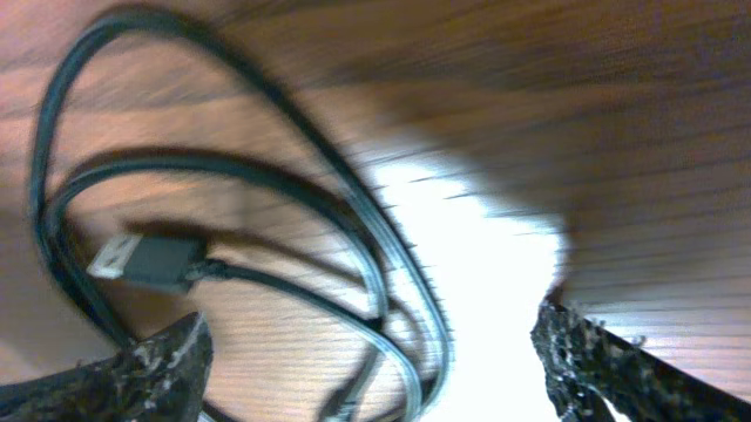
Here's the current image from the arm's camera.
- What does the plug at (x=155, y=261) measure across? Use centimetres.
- 1.4 centimetres
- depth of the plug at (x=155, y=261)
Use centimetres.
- 10.7 centimetres
